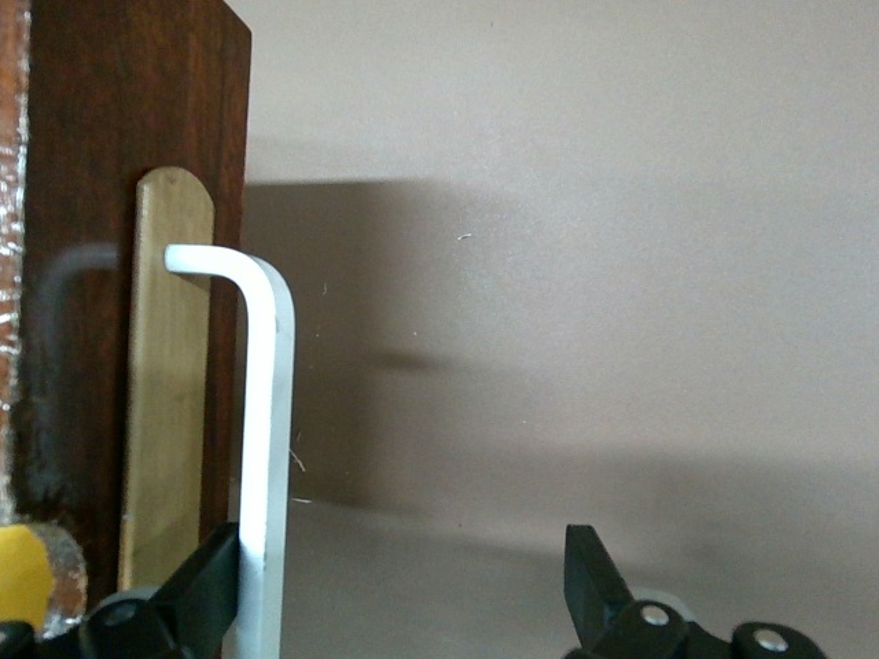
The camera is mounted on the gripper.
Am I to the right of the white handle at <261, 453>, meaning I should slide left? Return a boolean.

true

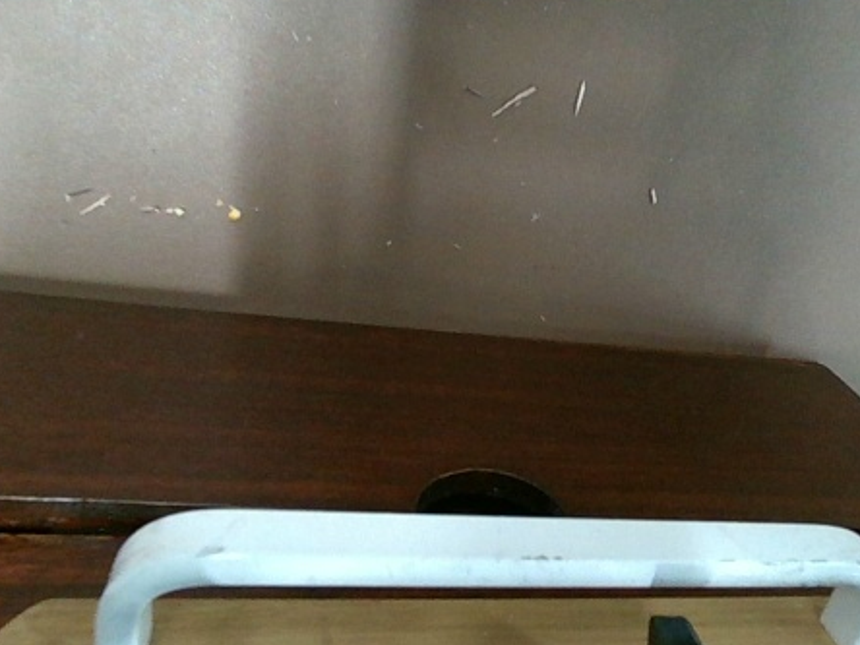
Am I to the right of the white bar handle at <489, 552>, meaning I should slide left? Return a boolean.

false

